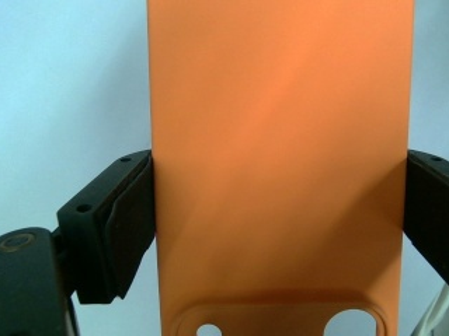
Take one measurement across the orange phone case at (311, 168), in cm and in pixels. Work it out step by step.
Actual span ≈ 6.9 cm
Edges: (155, 168), (404, 168)
Apparent span = 404 − 155 = 249 px
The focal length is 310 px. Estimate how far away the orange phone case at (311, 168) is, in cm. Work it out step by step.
Depth = focal length × actual span ÷ apparent span = 310 × 6.9 ÷ 249 = 8.6 cm
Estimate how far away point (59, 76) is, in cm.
16.5
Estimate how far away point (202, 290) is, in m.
0.09
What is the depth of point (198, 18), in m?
0.08
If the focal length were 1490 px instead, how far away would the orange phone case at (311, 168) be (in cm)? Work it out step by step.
Depth = focal length × actual span ÷ apparent span = 1490 × 6.9 ÷ 249 = 41.3 cm
